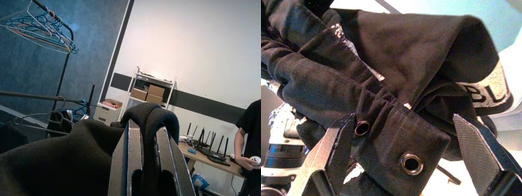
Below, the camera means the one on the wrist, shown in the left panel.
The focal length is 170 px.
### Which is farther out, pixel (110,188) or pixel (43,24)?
pixel (43,24)

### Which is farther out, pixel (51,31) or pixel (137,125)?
pixel (51,31)

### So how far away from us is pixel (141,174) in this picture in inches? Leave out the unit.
2.7

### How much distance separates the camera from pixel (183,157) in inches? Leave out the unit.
2.9

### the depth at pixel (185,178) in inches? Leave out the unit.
2.6

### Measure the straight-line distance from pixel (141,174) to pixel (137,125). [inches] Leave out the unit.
1.1

